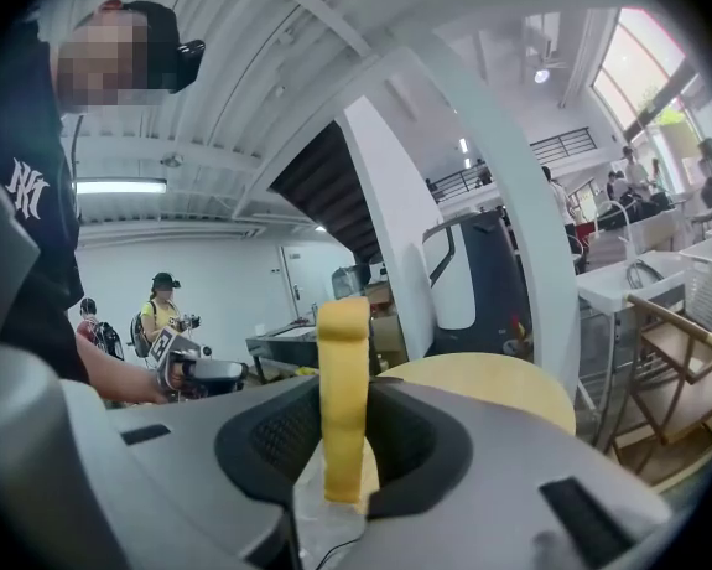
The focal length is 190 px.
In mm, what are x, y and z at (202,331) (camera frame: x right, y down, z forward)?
(-2409, 729, 2400)

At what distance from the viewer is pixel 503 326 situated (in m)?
1.067

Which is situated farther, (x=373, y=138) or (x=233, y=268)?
(x=233, y=268)

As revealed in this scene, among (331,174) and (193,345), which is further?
(331,174)

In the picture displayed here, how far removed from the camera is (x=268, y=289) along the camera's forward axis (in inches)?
132.93

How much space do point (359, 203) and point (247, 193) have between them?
1523 mm

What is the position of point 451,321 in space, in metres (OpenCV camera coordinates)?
(0.714, 0.271, 1.317)

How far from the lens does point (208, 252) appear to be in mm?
2697

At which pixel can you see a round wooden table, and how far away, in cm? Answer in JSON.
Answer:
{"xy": [494, 384], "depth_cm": 40.0}

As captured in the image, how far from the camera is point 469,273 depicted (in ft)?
3.900

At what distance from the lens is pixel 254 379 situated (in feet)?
7.558

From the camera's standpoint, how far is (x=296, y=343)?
39.29 inches

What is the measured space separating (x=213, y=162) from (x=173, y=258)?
6.046 feet

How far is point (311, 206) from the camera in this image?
8.564 feet

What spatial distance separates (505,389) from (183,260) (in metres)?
3.801

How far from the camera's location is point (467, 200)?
4.926 meters

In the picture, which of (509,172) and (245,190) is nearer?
(509,172)

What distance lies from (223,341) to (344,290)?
216.8 centimetres
